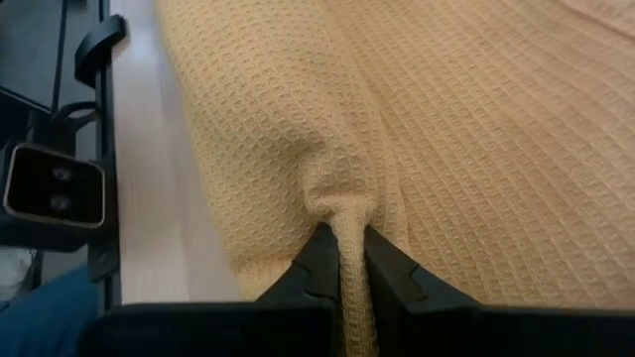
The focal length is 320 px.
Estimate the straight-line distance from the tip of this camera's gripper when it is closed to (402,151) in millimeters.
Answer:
40

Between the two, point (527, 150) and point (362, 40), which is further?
point (362, 40)

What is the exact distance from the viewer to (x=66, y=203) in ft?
0.54

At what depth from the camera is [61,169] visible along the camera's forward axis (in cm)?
17.0

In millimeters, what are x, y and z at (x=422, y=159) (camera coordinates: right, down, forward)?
(39, -8, 121)

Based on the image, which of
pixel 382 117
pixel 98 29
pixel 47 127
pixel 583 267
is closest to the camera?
pixel 583 267

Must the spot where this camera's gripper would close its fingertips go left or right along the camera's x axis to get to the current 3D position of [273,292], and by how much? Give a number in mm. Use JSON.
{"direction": "left", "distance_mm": 19}

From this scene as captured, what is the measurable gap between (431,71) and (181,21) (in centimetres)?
10.2

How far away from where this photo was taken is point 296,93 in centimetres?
10.8

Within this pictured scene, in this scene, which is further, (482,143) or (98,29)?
(98,29)

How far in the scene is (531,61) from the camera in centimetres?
11.6

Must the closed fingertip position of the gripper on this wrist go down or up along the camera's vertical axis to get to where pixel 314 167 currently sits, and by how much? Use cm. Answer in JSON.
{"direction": "up", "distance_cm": 2.3}

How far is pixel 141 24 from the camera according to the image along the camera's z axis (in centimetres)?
24.3

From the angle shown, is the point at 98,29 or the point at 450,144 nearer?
the point at 450,144

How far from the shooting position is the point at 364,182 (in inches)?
4.09

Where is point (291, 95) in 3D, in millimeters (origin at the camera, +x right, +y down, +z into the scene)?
(-9, -28, 108)

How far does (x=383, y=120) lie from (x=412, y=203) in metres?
0.04

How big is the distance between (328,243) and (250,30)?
83 mm

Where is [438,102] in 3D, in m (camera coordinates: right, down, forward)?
(0.047, -0.031, 0.126)

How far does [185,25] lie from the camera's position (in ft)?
0.41

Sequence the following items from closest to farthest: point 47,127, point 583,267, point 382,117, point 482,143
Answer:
1. point 583,267
2. point 482,143
3. point 382,117
4. point 47,127

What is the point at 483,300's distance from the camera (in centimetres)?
9.9

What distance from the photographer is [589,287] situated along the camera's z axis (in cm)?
8.9

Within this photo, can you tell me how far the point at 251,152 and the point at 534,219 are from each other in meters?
0.09

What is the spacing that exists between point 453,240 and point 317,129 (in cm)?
5.9

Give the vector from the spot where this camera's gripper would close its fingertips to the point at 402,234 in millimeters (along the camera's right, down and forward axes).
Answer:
(18, 0, 2)

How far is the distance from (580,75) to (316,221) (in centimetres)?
10.2
